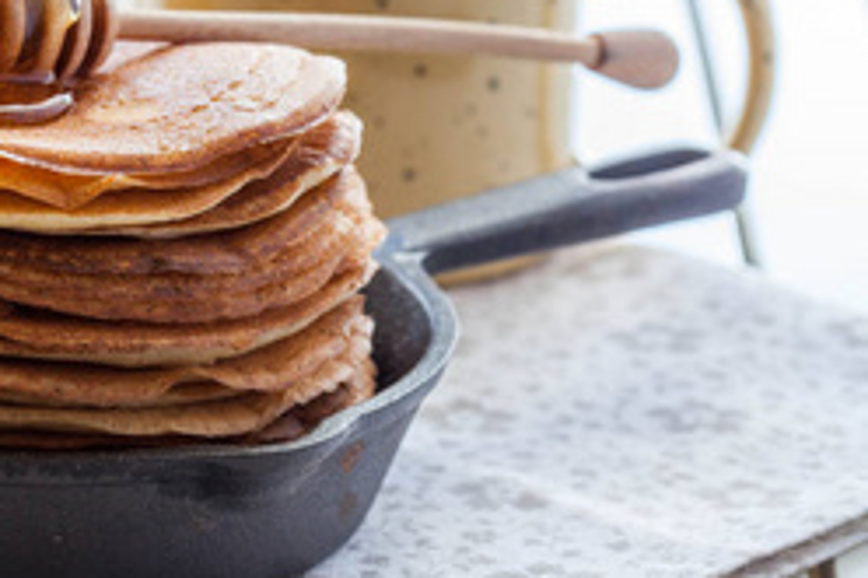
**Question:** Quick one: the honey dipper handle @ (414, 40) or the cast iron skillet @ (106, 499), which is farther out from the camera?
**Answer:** the honey dipper handle

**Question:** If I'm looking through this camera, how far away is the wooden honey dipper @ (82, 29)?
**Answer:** 26.8 inches

